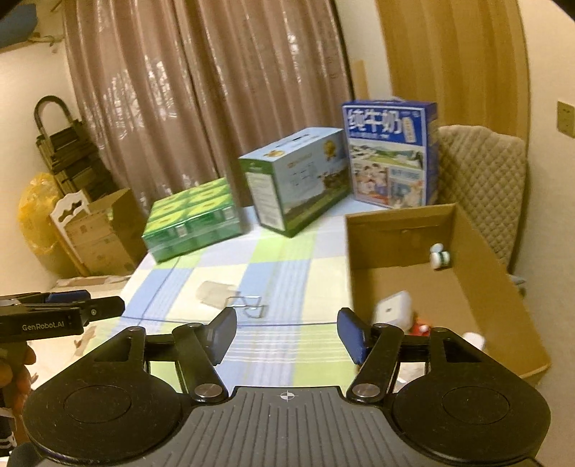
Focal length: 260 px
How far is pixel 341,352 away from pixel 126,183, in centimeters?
Estimated: 201.5 cm.
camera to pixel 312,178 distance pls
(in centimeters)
It's roughly 65.1 cm from the lens.
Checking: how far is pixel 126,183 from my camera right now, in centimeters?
About 176.7 cm.
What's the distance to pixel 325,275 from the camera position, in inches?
Estimated at 21.1 in.
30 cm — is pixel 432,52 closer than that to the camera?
no
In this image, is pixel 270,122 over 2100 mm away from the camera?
no
